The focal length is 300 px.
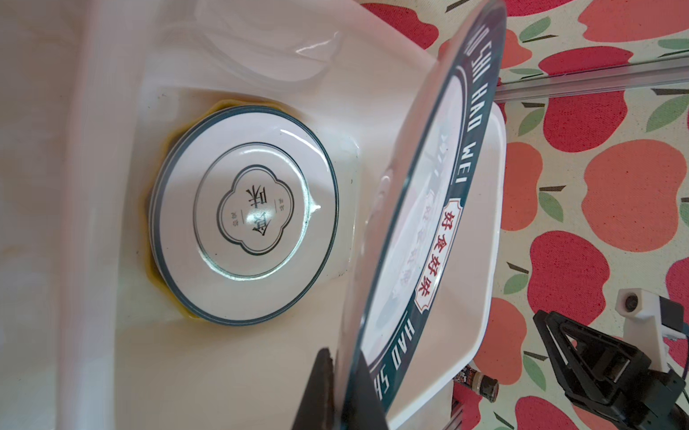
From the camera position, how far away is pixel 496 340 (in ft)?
2.421

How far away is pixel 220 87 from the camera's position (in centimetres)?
24.6

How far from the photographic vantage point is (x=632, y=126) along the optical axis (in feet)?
1.780

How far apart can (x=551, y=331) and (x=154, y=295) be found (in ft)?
1.260

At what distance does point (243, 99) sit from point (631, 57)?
0.640 m

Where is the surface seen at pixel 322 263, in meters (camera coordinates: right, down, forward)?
(-0.025, 0.050, 0.345)

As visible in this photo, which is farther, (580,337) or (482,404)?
(482,404)

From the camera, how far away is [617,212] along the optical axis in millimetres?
567

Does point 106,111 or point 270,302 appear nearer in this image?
point 106,111

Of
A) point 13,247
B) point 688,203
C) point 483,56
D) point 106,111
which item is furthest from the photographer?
point 688,203

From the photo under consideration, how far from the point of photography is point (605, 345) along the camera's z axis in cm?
31.1

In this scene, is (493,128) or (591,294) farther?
(591,294)

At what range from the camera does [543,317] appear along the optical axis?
335 mm

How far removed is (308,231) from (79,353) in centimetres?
23.8

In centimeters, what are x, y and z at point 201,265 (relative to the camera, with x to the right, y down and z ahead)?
(-11.9, 3.9, 25.0)

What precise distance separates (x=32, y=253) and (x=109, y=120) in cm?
18.3

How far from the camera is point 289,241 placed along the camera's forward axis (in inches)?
12.32

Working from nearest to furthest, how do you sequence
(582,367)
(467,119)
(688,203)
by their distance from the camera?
(467,119) < (582,367) < (688,203)

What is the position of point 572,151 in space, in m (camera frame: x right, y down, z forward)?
(0.461, -0.122, 0.606)

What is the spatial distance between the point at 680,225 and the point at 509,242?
265 millimetres

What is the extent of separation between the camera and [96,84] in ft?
0.277

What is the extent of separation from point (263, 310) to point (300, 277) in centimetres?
5.1

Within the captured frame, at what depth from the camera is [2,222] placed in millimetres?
186
